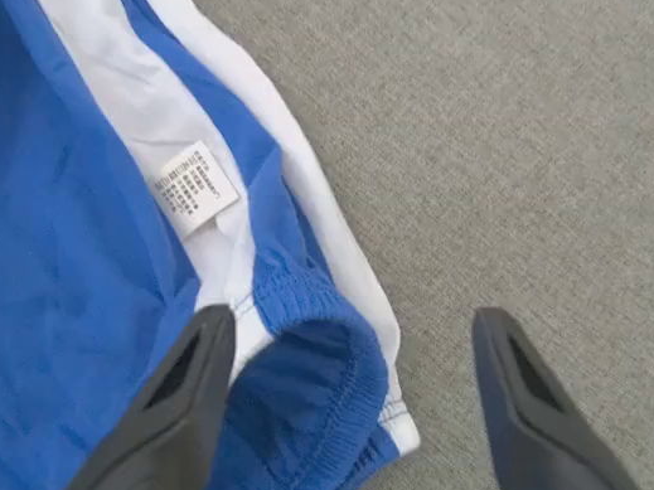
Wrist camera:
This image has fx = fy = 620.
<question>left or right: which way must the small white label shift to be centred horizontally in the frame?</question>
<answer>right</answer>
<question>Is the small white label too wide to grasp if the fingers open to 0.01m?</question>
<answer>yes</answer>
